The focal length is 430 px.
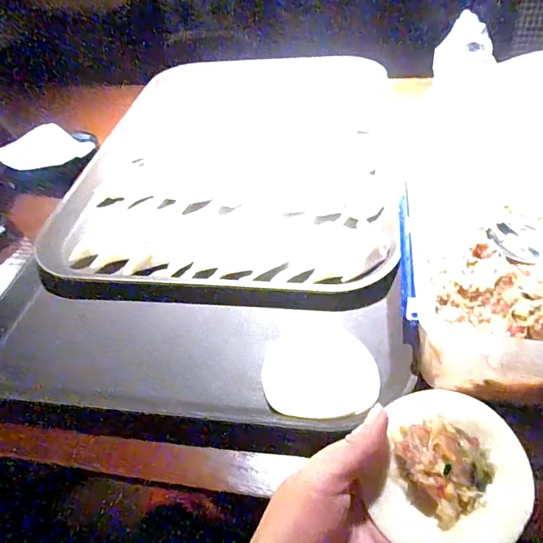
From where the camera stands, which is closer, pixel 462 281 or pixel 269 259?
pixel 462 281

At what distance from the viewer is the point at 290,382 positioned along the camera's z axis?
334 millimetres

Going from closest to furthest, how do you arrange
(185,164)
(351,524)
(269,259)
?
(351,524) < (269,259) < (185,164)

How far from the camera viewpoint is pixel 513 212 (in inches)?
14.13

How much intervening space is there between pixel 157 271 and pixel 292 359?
0.169 meters

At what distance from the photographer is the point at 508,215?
0.360 m

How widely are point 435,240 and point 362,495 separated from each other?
0.214 m

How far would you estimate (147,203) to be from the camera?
0.507 metres

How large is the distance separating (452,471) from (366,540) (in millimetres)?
57

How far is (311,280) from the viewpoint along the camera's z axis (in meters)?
0.399

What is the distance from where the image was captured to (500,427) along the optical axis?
0.769ft

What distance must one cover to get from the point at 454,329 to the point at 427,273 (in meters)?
0.049

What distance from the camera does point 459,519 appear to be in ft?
0.707

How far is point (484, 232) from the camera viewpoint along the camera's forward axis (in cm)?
34.6

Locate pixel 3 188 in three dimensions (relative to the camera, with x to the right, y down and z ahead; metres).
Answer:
(-0.302, -0.094, 0.483)

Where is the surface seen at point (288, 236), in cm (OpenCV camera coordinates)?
(1.8, -3.6, 44.3)

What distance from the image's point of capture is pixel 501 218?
359 millimetres

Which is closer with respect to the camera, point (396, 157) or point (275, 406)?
point (275, 406)

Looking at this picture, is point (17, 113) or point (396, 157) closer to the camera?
point (396, 157)

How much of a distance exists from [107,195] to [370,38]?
0.507 m

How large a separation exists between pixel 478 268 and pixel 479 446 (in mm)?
151

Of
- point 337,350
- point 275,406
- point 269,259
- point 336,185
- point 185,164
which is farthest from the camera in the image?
point 185,164

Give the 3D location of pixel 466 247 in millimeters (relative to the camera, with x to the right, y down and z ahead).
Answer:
(158, -19, 346)
